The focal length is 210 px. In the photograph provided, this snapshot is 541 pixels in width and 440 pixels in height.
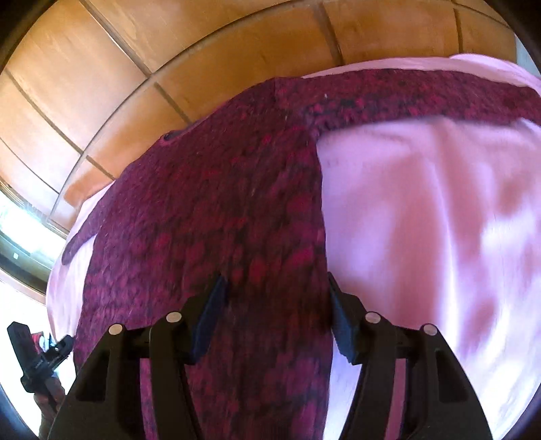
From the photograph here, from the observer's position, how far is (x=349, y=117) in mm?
161

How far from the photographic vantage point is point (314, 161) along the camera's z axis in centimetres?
14.2

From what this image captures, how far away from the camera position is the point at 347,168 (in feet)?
0.459

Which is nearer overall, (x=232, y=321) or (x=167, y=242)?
(x=232, y=321)

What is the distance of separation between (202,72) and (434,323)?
0.568 m

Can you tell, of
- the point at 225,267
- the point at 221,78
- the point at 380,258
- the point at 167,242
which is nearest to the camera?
the point at 380,258

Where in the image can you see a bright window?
(20, 230)

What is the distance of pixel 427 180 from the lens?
0.349 feet

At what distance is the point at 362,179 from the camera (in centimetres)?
13.0

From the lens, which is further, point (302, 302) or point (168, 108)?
point (168, 108)

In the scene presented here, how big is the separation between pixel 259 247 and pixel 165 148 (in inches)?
11.34

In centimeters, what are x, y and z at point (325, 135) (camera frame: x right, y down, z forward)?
(5.1, -8.0, 16.7)

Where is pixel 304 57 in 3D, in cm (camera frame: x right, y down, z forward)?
(8.3, -38.8, 35.5)

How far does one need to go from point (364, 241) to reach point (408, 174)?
0.199ft

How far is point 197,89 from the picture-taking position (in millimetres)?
414

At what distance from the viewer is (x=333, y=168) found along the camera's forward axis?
0.146 metres

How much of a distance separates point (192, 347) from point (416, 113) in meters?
0.235

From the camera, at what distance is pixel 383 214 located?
0.365 feet
